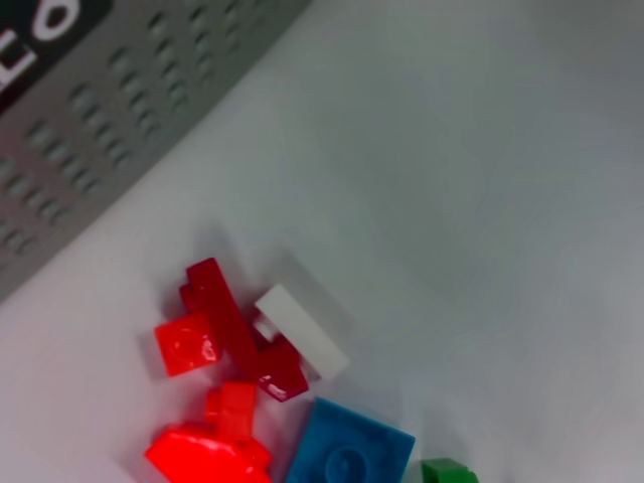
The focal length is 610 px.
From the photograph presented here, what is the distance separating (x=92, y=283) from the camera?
7.37 inches

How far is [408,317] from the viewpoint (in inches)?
7.77

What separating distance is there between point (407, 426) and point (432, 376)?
17 millimetres

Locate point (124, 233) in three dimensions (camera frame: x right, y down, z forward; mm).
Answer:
(-59, -4, 190)

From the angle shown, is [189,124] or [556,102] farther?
[556,102]

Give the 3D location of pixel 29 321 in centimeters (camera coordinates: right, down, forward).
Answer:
(-8.5, 2.3, 18.4)

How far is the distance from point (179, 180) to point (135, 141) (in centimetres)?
4.2

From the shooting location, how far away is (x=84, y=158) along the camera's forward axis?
13.7 cm

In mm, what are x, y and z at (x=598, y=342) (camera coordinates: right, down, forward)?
(93, 32, 204)

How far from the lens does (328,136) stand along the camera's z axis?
0.202 metres

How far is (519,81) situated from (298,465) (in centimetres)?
14.7

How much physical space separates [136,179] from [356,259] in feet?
0.236

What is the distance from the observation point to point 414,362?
196 millimetres

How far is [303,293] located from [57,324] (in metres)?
0.074

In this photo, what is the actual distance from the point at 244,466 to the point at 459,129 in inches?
5.03

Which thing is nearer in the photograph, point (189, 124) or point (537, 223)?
point (189, 124)

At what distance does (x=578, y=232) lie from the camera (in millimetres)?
209

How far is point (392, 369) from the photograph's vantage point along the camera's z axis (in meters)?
0.194

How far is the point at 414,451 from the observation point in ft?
0.631

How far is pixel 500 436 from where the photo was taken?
0.195 metres

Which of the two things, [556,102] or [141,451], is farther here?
[556,102]
